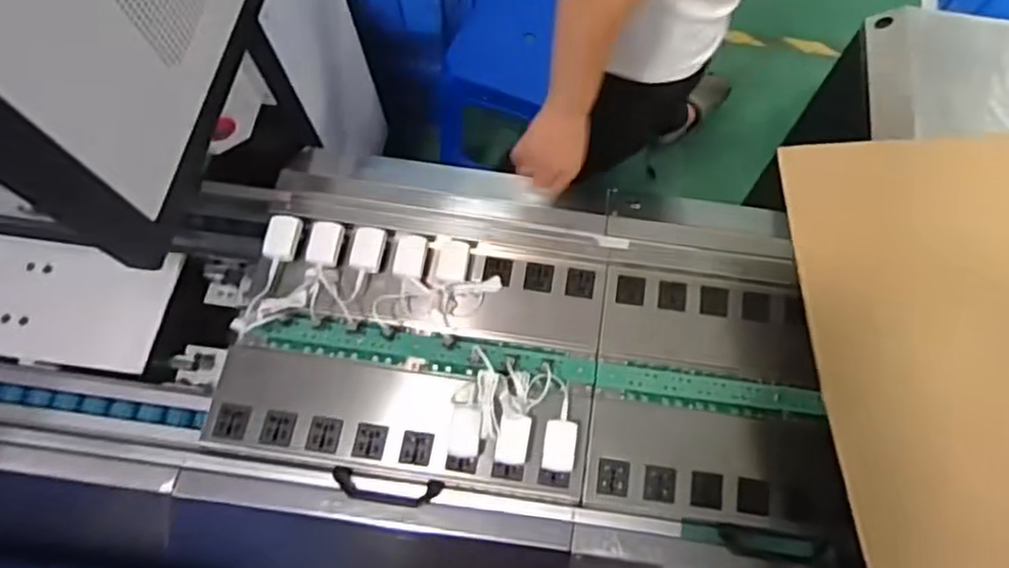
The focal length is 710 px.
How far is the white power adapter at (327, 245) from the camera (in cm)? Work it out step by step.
Endpoints: (329, 221), (319, 267)
True size ≈ 6.5 cm
Size in the image = √((329 - 319)² + (267 - 221)²) = 47 px
Distance = focal length × true size / size in the image = 710 × 6.5 / 47 = 98.2 cm
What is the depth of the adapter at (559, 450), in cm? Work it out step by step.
Endpoints: (562, 419), (556, 474)
True size ≈ 7.0 cm
Size in the image = √((562 - 556)² + (474 - 419)²) = 55 px
Distance = focal length × true size / size in the image = 710 × 7.0 / 55 = 90.4 cm
